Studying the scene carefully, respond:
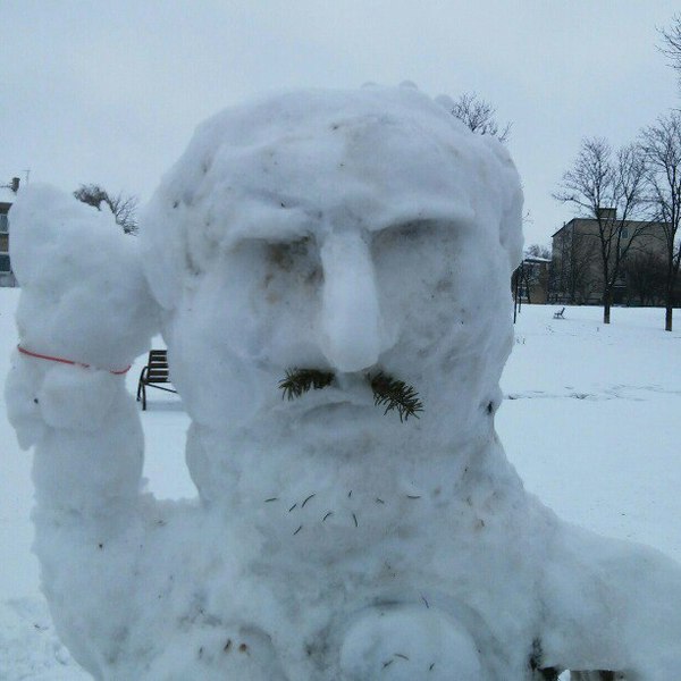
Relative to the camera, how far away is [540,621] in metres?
1.34

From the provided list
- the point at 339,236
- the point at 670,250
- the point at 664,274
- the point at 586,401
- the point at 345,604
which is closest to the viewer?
the point at 339,236

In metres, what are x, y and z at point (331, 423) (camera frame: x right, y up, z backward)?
(-0.02, -0.15, -1.19)

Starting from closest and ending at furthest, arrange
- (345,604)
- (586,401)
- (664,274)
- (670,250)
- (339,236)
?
1. (339,236)
2. (345,604)
3. (586,401)
4. (670,250)
5. (664,274)

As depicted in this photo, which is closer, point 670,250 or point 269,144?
point 269,144

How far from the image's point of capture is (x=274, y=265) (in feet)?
3.79

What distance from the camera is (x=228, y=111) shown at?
1.25 m

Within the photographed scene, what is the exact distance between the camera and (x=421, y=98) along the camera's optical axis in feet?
4.24

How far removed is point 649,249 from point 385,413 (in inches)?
1660

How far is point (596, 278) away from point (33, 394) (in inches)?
1722

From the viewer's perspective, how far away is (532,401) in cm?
869

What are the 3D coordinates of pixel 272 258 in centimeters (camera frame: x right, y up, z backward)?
(-12, 14, -115)

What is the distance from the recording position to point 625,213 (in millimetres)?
23438

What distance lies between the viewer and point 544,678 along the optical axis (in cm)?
136

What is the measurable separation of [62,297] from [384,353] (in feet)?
2.01

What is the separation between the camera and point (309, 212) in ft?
3.57

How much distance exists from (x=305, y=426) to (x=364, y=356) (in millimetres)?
237

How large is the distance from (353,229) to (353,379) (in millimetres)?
264

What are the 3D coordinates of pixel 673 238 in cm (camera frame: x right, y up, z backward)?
(1121, 342, -2248)

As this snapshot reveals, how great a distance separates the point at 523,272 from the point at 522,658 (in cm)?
2520

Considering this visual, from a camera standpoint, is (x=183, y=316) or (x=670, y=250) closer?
(x=183, y=316)

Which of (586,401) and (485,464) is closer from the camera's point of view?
(485,464)

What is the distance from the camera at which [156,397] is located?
28.0 feet
